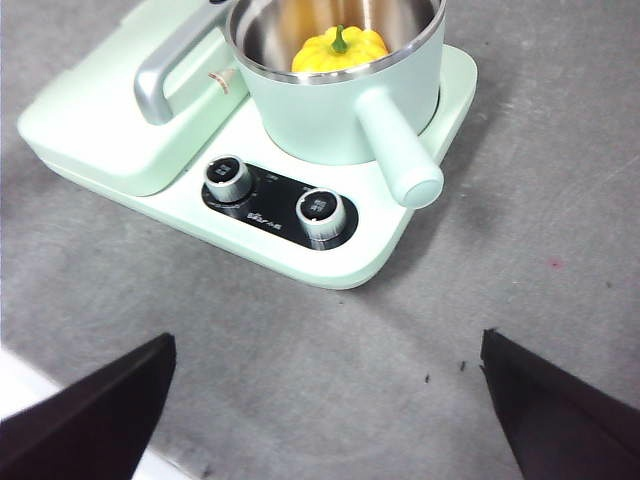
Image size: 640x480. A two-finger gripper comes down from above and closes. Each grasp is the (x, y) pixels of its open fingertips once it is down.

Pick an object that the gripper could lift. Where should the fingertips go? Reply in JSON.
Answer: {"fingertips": [[198, 166], [266, 202]]}

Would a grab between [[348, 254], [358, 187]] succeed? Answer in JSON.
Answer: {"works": false, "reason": "slips"}

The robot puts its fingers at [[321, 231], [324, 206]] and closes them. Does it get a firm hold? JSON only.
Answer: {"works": false, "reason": "too_narrow"}

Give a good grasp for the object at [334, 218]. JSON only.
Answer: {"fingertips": [[292, 223], [353, 210]]}

